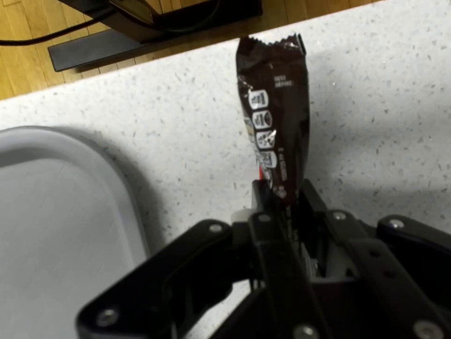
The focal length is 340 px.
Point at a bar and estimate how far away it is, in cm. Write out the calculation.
Position in the image: (276, 98)
Edge pixels: (270, 43), (280, 199)
Size in pixels = √((280 - 270)² + (199 - 43)²) = 156 px
Physical size ≈ 6.3 cm
Depth = focal length × physical size / size in pixels = 340 × 6.3 / 156 = 13.7 cm
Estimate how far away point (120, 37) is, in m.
1.006
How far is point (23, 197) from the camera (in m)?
0.209
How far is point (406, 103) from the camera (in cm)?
18.5
